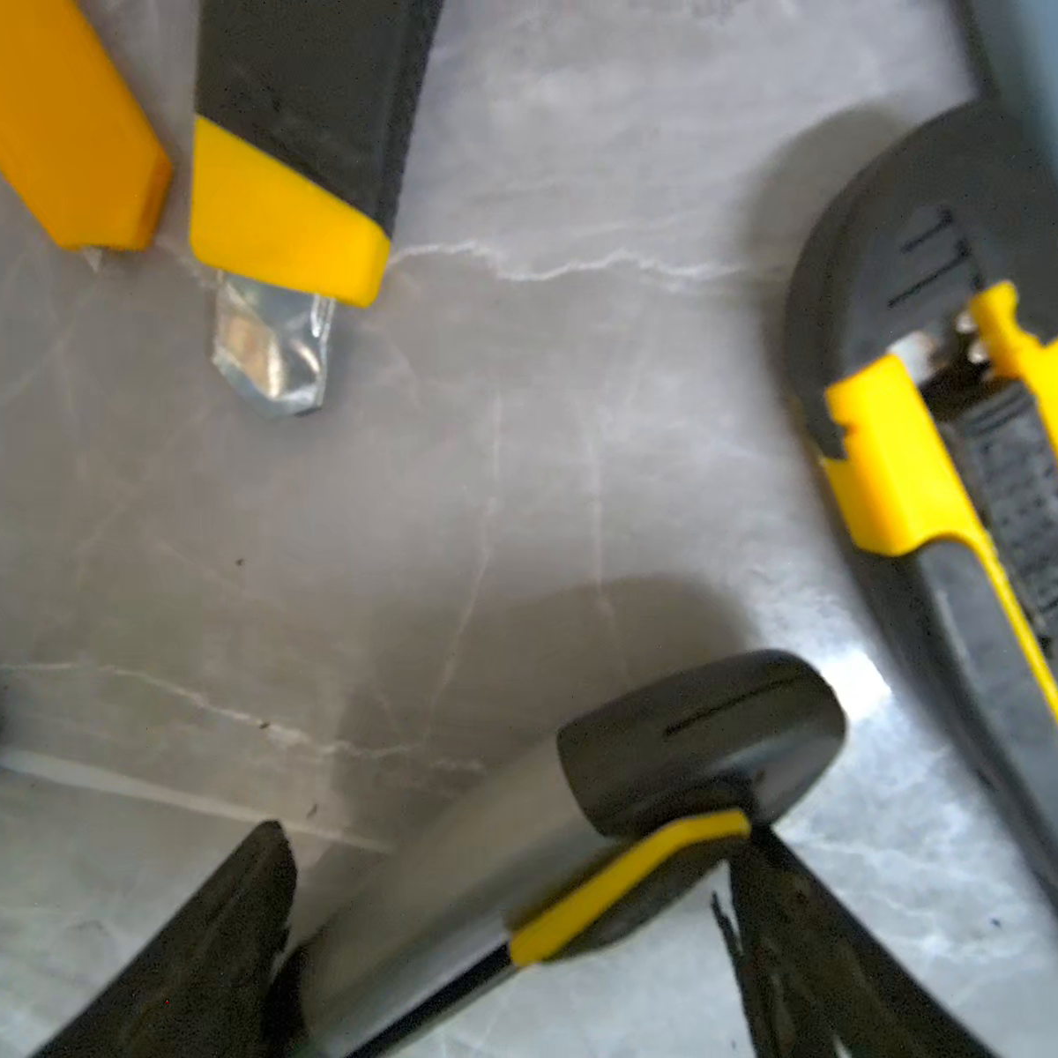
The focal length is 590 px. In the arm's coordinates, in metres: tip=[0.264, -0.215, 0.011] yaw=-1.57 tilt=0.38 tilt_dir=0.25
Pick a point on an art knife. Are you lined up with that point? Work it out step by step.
Art knife: at (654, 778)
Going straight down, the gripper lands at: (509, 858)
Offset right in the image ≈ 0.020 m
Offset up in the image ≈ 0.023 m
Image right, in the arm's axes = (cos(yaw), sin(yaw)) = (cos(-1.57), sin(-1.57)) = (0.001, -1.000)
Image up, in the arm's axes = (-sin(yaw), cos(yaw)) = (1.000, 0.001)
Move = offset right × image right + offset up × image up = 0.020 × (0.001, -1.000) + 0.023 × (1.000, 0.001) = (0.023, -0.020) m
Target = tip + move = (0.264, -0.215) + (0.023, -0.020) = (0.287, -0.235) m
Distance to move = √(0.023² + (-0.020)²) = 0.030 m
Lined up (within 0.02 m)? 0.030 ≥ 0.02, so no
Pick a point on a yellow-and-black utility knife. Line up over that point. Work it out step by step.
Yellow-and-black utility knife: at (1041, 549)
Going straight down, the gripper lands at: (509, 858)
Offset right in the image ≈ 0.067 m
Offset up in the image ≈ 0.050 m
Image right, in the arm's axes = (cos(yaw), sin(yaw)) = (cos(-1.57), sin(-1.57)) = (0.001, -1.000)
Image up, in the arm's axes = (-sin(yaw), cos(yaw)) = (1.000, 0.001)
Move = offset right × image right + offset up × image up = 0.067 × (0.001, -1.000) + 0.050 × (1.000, 0.001) = (0.050, -0.067) m
Target = tip + move = (0.264, -0.215) + (0.050, -0.067) = (0.314, -0.282) m
Distance to move = √(0.050² + (-0.067)²) = 0.084 m
Lined up before the move (within 0.02 m)? 0.084 ≥ 0.02, so no
